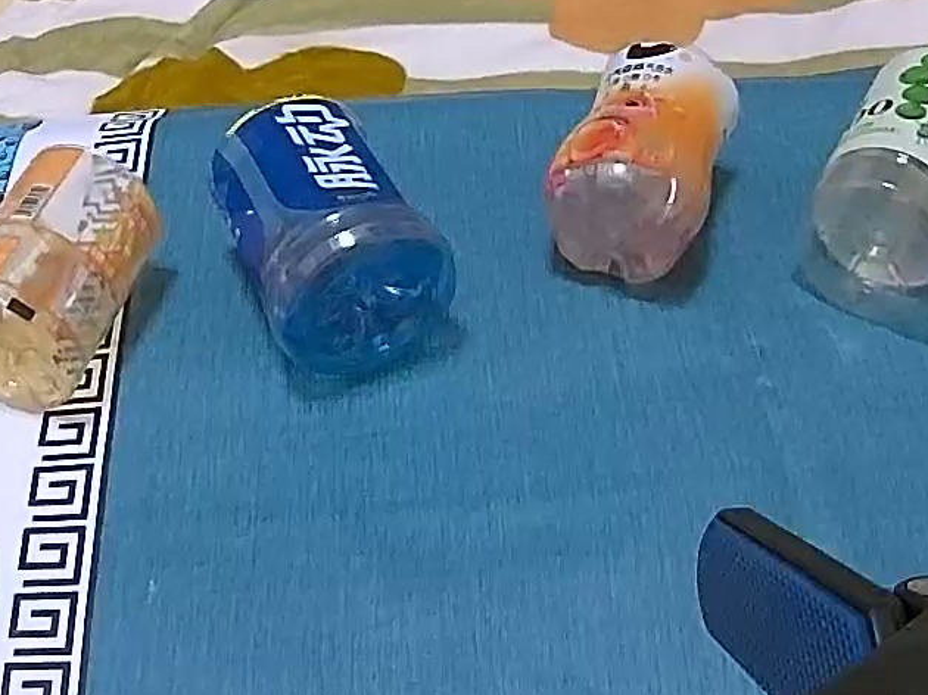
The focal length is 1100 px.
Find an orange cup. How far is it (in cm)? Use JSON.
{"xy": [638, 175], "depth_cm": 36.8}
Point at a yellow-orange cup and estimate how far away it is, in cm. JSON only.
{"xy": [52, 255], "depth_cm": 36.3}
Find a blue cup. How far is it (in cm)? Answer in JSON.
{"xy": [335, 234], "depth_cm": 35.0}
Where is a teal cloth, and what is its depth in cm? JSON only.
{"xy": [441, 505], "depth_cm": 34.6}
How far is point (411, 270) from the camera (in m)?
0.364
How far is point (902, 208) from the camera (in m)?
0.362
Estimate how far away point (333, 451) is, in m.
0.364
